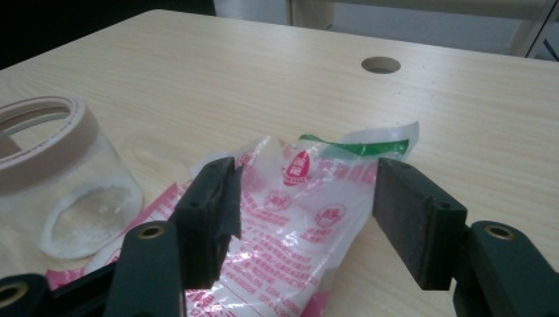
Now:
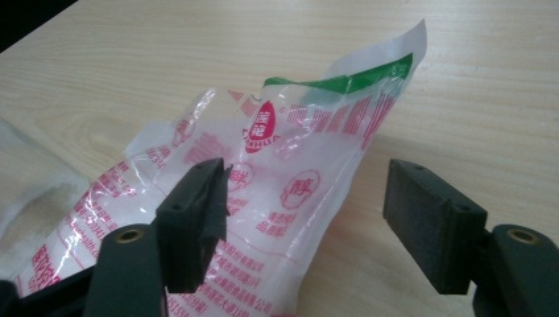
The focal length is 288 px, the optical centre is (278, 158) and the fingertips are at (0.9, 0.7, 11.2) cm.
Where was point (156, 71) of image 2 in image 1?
[193, 106]
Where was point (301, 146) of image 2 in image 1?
[328, 186]
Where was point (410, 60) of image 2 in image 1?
[407, 143]
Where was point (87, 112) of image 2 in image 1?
[130, 129]
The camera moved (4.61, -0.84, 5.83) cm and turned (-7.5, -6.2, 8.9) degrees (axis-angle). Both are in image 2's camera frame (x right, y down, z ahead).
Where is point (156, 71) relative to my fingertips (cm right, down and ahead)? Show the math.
Match in image 1: (193, 106)
Lens distortion: small
Corrected for the turn = (193, 106) rotated by (7.5, 6.2, -8.9) degrees = (214, 80)
Disparity in x = 214 - 156 = 58 px
Pixels from centre = 214 - 278 = -64 px
Depth = (focal length · move right - pixels from centre · move ahead) / disparity = (288 · 4.61 - (-64) · 5.83) / 58 = (1327.68 - (-373.12)) / 58 = 1700.8 / 58 = 29.3 cm
Right of the camera ≈ -12.6 cm
Down from the camera ≈ -8.8 cm
Offset = (right, down, depth) - fingertips = (-12.6, -8.8, 29.3) - (0.9, 0.7, 11.2) = (-13.5, -9.5, 18.1) cm
Would the fingertips close on that exact spot? no
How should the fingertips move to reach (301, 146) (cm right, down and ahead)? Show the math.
Match in image 1: (328, 186)
Lens distortion: small
Corrected for the turn = (328, 186) rotated by (7.5, 6.2, -8.9) degrees = (362, 138)
Disparity in x = 362 - 301 = 61 px
Pixels from centre = 362 - 278 = 84 px
Depth = (focal length · move right - pixels from centre · move ahead) / disparity = (288 · 4.61 - 84 · 5.83) / 61 = (1327.68 - 489.72) / 61 = 837.96 / 61 = 13.7 cm
Right of the camera = (x - centre x) · depth / focal length = (301 - 278) · 13.7 / 288 = 1.1 cm
Down from the camera = (y - centre y) · depth / focal length = (146 - 158) · 13.7 / 288 = -0.6 cm
Offset = (right, down, depth) - fingertips = (1.1, -0.6, 13.7) - (0.9, 0.7, 11.2) = (0.2, -1.3, 2.5) cm
Would the fingertips close on that exact spot? no
